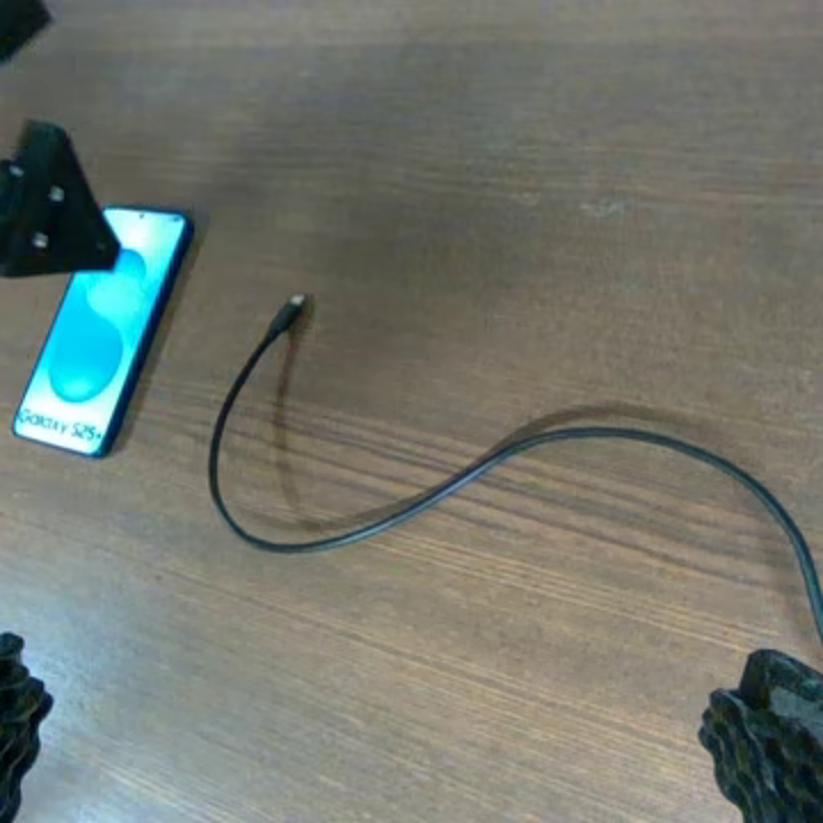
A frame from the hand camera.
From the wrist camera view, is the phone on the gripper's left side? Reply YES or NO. YES
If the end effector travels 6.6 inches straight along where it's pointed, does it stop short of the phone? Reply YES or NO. YES
